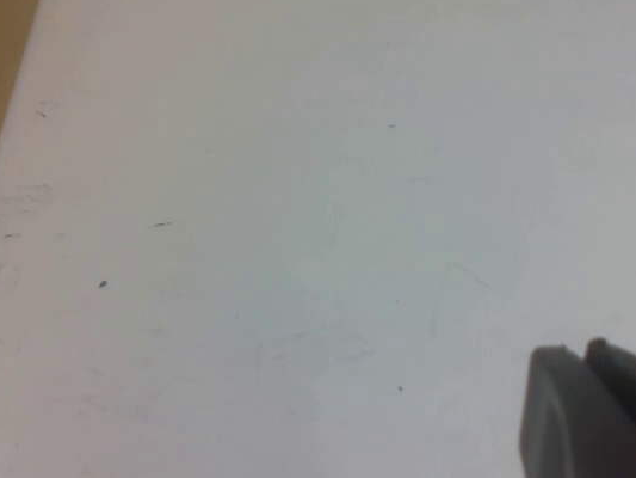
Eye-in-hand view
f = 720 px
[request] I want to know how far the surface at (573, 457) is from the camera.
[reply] The z-distance from the camera to the surface at (573, 457) is 3 in.
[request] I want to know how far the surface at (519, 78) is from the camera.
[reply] The z-distance from the camera to the surface at (519, 78) is 18 in.
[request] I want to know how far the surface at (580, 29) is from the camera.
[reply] The z-distance from the camera to the surface at (580, 29) is 19 in.
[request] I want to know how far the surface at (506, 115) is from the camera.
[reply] The z-distance from the camera to the surface at (506, 115) is 17 in.
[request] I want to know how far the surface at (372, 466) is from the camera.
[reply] The z-distance from the camera to the surface at (372, 466) is 10 in.
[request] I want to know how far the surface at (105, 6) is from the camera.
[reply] The z-distance from the camera to the surface at (105, 6) is 24 in.
